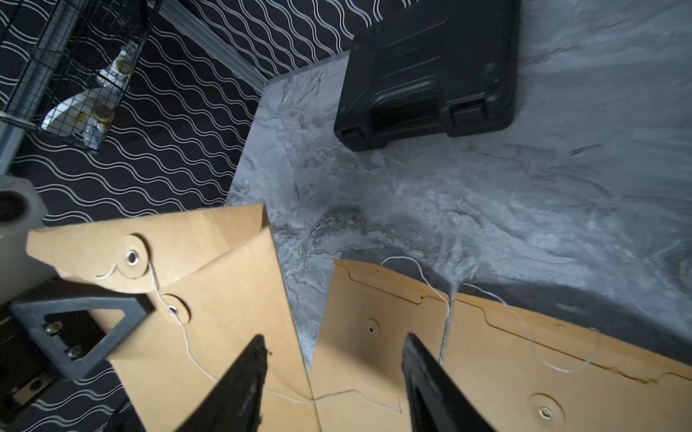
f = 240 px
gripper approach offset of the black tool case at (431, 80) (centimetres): 27.3
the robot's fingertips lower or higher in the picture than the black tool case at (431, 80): lower
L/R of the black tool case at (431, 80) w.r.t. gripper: right
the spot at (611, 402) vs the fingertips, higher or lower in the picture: lower
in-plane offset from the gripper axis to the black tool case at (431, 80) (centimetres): 11.6 to the right and 9.0 up
